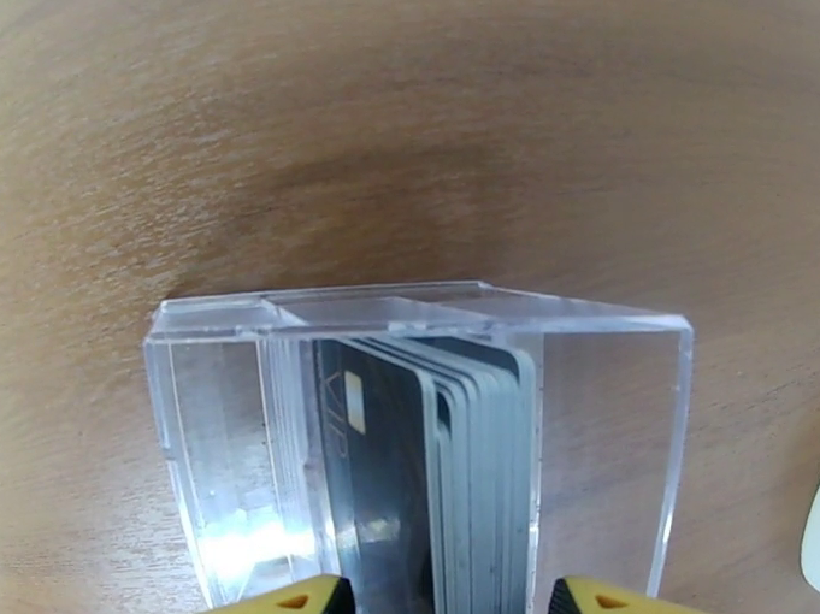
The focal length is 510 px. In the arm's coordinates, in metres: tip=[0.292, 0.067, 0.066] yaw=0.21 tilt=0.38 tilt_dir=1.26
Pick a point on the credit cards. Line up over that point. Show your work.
Credit cards: at (443, 497)
Spot straight below the gripper: (478, 585)
Offset right in the image ≈ -0.008 m
Offset up in the image ≈ 0.026 m
Image right, in the arm's axes = (cos(yaw), sin(yaw)) = (cos(0.21), sin(0.21)) = (0.978, 0.208)
Image up, in the arm's axes = (-sin(yaw), cos(yaw)) = (-0.208, 0.978)
Move = offset right * image right + offset up * image up = -0.008 * (0.978, 0.208) + 0.026 * (-0.208, 0.978) = (-0.013, 0.024) m
Target = tip + move = (0.292, 0.067) + (-0.013, 0.024) = (0.279, 0.091) m
Length of the move = sqrt((-0.013)^2 + 0.024^2) = 0.027 m
Lined up before the move (within 0.02 m)? 0.027 >= 0.02, so no
